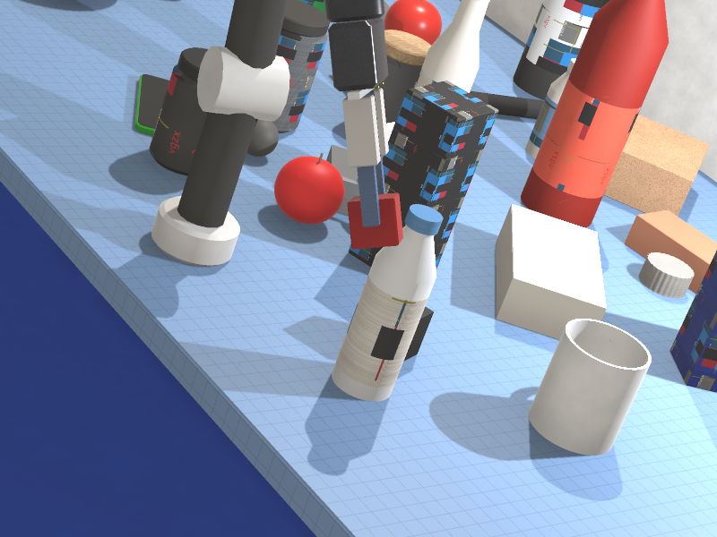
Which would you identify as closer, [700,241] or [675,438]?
[675,438]

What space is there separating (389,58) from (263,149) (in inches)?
8.48

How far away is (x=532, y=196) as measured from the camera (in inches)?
82.68

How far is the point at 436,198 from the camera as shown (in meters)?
1.79

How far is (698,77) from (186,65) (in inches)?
32.96

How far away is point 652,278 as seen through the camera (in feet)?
6.61

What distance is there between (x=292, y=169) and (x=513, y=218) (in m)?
0.25

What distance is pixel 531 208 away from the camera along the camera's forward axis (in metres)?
2.10

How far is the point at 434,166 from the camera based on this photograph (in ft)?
5.82

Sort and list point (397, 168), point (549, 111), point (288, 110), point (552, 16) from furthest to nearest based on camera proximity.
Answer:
point (552, 16)
point (549, 111)
point (288, 110)
point (397, 168)

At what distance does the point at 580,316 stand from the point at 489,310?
0.299 feet

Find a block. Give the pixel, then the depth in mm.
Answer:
[378,233], 1399 mm

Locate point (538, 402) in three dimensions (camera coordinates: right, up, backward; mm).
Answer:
(162, -121, -1660)

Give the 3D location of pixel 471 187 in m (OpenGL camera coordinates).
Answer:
(0.130, 0.093, -2.108)

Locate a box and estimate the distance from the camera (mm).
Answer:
(656, 167), 2188 mm

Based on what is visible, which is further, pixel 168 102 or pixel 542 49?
pixel 542 49

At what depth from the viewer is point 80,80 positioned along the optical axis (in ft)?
6.61

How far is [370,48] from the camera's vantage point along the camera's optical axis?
1.35 m

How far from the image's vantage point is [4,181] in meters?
1.80
